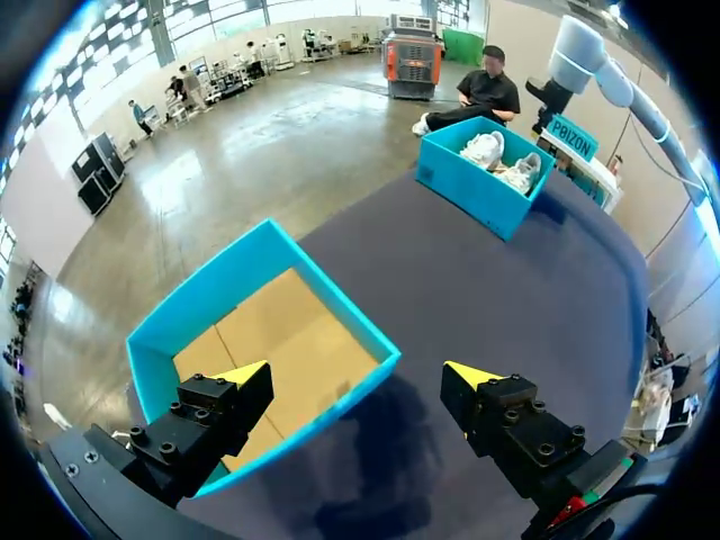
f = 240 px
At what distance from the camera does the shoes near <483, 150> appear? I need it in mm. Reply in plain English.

Seen from the camera, the shoes near <483, 150> lies at a depth of 536 mm.

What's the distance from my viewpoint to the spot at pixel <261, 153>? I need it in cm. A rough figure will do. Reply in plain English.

The spot at pixel <261, 153> is at a depth of 229 cm.

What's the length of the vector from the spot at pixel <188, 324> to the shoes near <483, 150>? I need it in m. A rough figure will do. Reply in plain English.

Measured point to point, the spot at pixel <188, 324> and the shoes near <483, 150> are 0.83 m apart.

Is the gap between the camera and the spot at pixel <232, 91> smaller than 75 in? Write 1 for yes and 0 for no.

0

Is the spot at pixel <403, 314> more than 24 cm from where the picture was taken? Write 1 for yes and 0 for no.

1

